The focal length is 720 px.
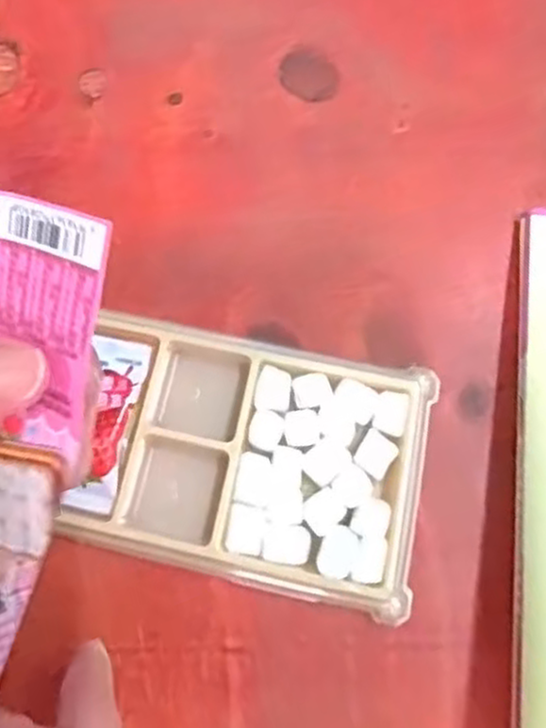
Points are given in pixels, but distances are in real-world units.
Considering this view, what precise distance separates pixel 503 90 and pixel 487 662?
8.34 inches

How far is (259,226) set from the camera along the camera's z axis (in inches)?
11.23

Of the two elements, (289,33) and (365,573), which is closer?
(365,573)

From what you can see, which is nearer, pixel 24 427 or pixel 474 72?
pixel 24 427

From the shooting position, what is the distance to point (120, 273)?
0.279m

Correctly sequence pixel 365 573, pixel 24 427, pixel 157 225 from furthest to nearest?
pixel 157 225 > pixel 365 573 > pixel 24 427

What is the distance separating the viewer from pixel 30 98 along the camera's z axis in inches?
11.65

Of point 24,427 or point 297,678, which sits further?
point 297,678

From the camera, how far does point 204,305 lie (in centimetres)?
27.8

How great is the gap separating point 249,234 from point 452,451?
11.0cm

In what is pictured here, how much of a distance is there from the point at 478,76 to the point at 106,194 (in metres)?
0.165

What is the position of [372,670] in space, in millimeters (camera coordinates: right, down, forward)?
(32, 92, 254)

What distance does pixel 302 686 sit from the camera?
0.254 m

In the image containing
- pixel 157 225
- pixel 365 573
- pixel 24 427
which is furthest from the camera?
pixel 157 225

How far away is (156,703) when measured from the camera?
0.255 metres

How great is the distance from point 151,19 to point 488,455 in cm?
23.0

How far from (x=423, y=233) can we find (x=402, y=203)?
1.6cm

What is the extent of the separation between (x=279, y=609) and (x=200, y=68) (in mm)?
213

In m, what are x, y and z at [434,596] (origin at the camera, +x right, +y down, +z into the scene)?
(0.052, 0.072, 0.256)

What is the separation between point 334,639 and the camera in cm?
25.6

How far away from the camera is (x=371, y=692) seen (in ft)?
0.828

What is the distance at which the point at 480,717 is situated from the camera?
24.8 cm

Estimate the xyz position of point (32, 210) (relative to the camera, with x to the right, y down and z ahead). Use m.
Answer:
(-0.060, -0.039, 0.177)
